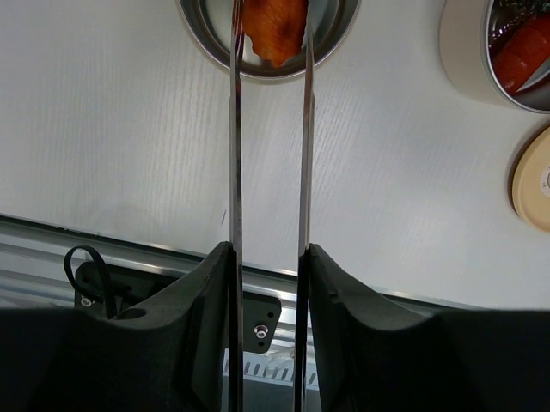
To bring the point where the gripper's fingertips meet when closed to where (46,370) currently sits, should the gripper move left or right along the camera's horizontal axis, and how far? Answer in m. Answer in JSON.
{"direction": "left", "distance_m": 0.020}

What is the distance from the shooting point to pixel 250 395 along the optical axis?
0.393 m

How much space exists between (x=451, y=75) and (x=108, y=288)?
34.9cm

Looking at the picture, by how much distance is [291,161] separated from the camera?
0.932ft

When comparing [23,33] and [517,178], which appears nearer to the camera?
[23,33]

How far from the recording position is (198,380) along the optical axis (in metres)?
0.076

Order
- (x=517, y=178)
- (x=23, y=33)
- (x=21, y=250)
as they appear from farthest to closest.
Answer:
(x=21, y=250)
(x=517, y=178)
(x=23, y=33)

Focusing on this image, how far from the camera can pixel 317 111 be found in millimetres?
268

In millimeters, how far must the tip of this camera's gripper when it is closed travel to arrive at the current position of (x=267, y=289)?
191

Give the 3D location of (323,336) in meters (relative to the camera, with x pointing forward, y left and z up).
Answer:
(0.101, -0.014, -0.038)

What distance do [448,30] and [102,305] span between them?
37.8 centimetres

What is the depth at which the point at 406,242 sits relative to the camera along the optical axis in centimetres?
31.9

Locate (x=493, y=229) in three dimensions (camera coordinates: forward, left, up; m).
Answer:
(0.317, -0.208, -0.020)

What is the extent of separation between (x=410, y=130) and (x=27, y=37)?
0.986 feet

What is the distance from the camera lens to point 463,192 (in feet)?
0.988

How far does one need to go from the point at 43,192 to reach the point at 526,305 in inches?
19.31

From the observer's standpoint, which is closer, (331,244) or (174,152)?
(174,152)

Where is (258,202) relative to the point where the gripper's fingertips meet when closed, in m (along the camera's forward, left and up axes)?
(0.148, 0.014, 0.025)

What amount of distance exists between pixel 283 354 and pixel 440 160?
25.5cm

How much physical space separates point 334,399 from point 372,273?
26.2 cm

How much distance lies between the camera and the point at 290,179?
29.0cm

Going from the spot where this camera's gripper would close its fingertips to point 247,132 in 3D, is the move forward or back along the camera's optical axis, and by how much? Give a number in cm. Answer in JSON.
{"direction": "forward", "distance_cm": 12.4}

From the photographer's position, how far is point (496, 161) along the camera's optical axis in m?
0.290

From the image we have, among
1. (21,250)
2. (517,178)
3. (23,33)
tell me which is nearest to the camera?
(23,33)

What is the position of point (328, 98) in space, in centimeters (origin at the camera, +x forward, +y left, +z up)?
(26.5, -4.2, 8.8)

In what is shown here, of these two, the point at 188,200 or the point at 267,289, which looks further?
the point at 267,289

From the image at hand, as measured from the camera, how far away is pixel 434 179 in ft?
0.968
